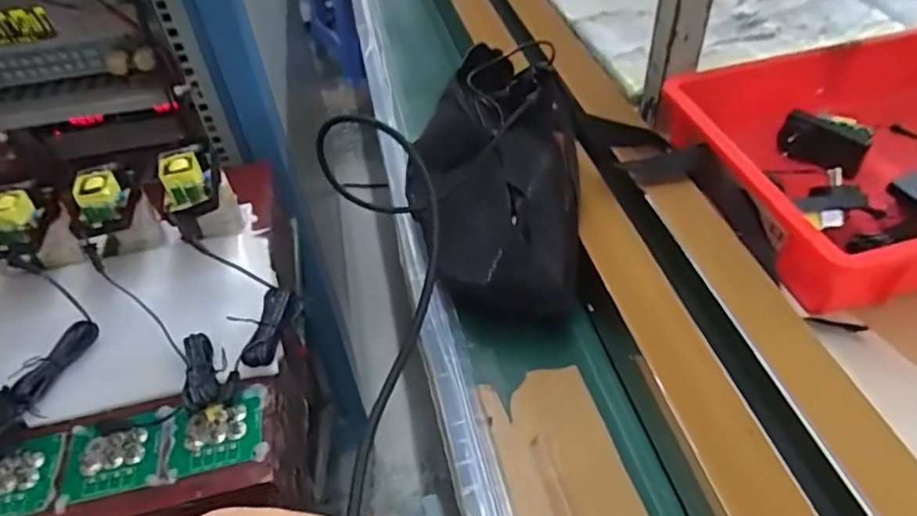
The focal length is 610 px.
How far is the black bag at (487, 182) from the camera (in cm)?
56.2
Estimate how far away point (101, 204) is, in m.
0.519
